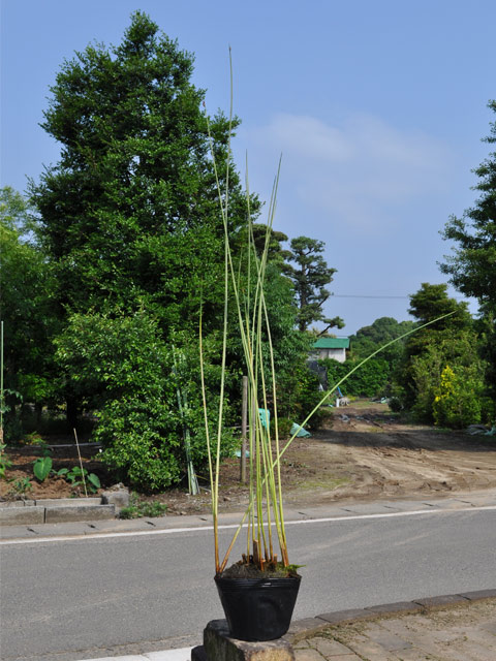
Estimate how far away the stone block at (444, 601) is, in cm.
452.7
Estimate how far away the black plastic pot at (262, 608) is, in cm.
300.6
